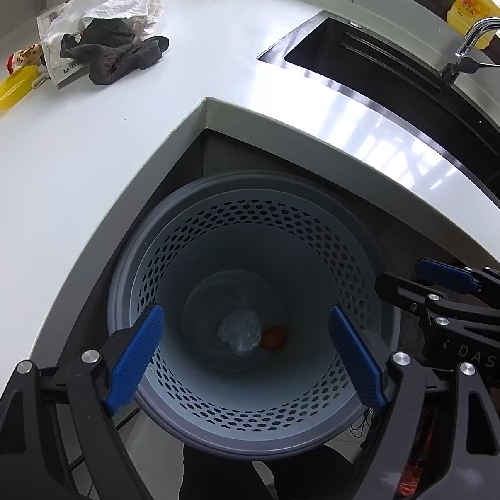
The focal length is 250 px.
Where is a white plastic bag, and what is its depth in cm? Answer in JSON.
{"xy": [238, 328], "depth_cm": 34.4}
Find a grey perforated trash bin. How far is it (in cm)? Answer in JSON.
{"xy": [273, 246], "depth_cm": 35.2}
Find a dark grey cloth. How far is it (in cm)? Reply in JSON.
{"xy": [112, 63], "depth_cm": 17.2}
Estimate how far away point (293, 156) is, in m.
0.209
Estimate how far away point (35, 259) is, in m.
0.116
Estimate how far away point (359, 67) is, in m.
0.458
